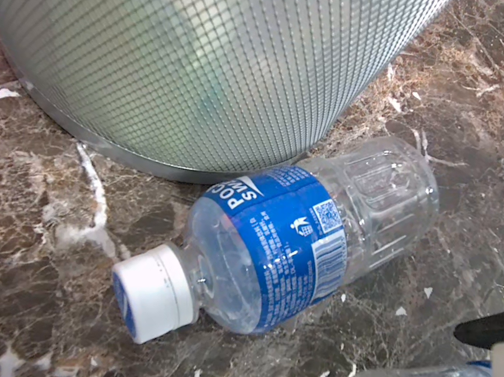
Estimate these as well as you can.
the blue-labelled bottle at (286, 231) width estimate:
5.8 cm.
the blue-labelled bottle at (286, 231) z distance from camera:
15.6 cm.
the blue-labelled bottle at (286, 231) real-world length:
15.7 cm.
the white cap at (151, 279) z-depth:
14.3 cm.
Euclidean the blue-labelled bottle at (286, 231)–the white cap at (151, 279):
5.3 cm.
